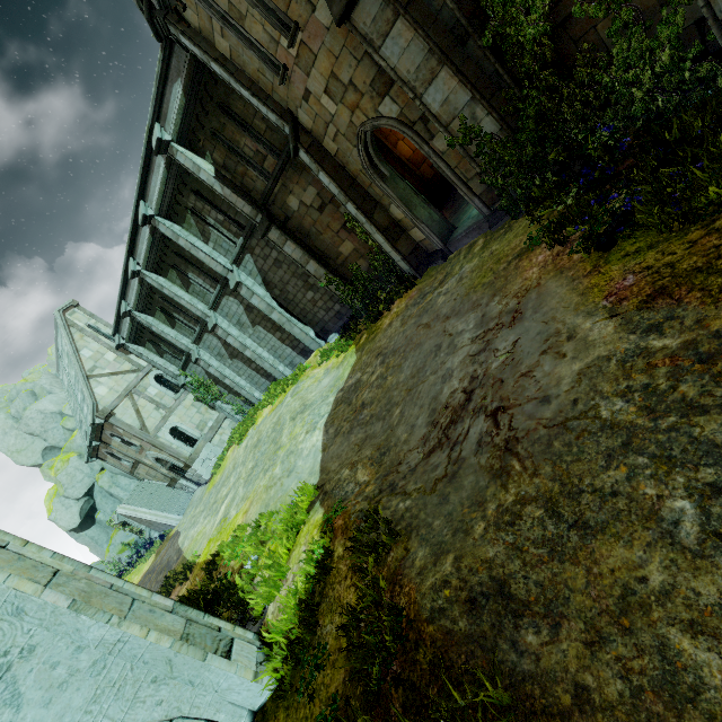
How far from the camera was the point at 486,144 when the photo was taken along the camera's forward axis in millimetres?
6965

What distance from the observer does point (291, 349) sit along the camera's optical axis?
62.4ft

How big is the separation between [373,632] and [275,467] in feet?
24.1

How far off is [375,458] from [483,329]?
9.84ft

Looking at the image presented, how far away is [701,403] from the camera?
285 centimetres

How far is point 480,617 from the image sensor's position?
10.1 feet

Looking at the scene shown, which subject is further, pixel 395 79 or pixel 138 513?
pixel 138 513

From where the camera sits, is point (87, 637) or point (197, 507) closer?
point (87, 637)

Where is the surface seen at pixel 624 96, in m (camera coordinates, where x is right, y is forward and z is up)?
(4.38, 6.00, 4.40)

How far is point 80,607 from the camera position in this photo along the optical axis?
3887 mm

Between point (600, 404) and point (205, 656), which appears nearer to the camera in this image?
point (600, 404)

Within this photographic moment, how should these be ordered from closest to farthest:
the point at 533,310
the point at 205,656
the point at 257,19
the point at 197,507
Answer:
the point at 205,656 < the point at 533,310 < the point at 257,19 < the point at 197,507

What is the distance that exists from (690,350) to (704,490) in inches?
50.3

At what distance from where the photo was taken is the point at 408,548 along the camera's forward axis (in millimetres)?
4207

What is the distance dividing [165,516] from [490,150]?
2791 centimetres

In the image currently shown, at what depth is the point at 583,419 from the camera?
363cm

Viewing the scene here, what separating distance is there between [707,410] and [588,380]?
111 cm

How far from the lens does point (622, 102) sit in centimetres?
610

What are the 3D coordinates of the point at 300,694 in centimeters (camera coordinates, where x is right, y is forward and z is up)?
(-65, 390, -360)

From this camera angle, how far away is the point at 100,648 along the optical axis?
3.99 meters

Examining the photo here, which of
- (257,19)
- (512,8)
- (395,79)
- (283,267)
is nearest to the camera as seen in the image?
(512,8)

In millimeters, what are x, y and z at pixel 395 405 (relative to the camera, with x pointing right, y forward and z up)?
(707, 7418, -916)

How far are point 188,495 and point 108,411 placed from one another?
8428 millimetres
